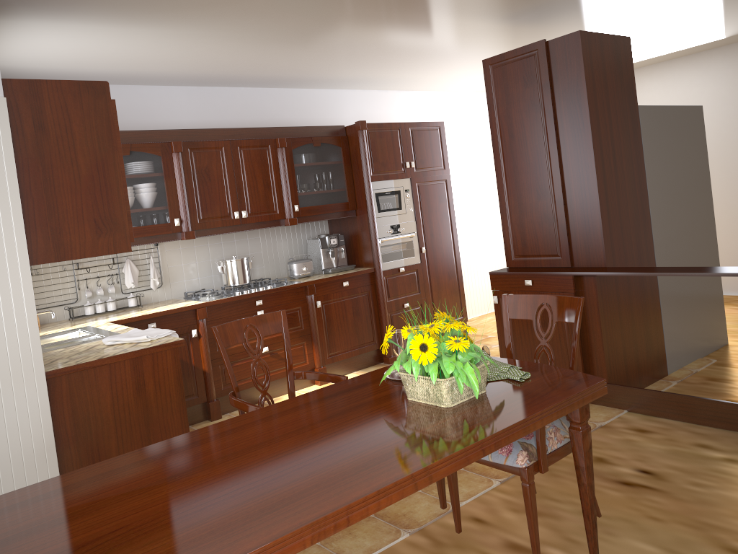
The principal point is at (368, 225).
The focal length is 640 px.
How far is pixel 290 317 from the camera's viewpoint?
4825 mm

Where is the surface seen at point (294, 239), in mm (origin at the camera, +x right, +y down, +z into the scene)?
(-651, 121, 5559)

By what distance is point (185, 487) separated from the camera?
1421mm

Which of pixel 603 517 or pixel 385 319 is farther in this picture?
pixel 385 319

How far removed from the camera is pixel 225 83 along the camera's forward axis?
509cm

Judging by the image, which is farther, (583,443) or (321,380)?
(321,380)

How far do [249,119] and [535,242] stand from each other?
8.63 ft

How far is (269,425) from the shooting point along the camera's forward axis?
1.77 metres

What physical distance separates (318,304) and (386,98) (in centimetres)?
237

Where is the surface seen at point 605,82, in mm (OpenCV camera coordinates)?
(1424, -864, 3843)

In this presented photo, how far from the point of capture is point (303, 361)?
192 inches

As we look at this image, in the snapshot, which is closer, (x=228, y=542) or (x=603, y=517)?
(x=228, y=542)

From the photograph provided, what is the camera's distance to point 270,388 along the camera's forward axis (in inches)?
186

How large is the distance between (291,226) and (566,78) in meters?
2.69

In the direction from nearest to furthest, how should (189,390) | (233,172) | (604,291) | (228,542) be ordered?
(228,542), (604,291), (189,390), (233,172)

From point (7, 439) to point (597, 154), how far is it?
10.7 ft

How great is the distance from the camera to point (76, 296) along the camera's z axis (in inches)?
174

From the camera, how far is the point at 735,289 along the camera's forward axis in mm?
6383

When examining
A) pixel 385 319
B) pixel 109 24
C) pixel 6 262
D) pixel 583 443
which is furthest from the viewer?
pixel 385 319

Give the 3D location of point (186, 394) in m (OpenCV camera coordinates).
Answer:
(-1.23, 1.13, 4.29)

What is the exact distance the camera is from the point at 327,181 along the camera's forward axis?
17.2 feet

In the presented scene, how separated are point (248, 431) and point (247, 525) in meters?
0.55

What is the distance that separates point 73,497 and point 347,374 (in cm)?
378
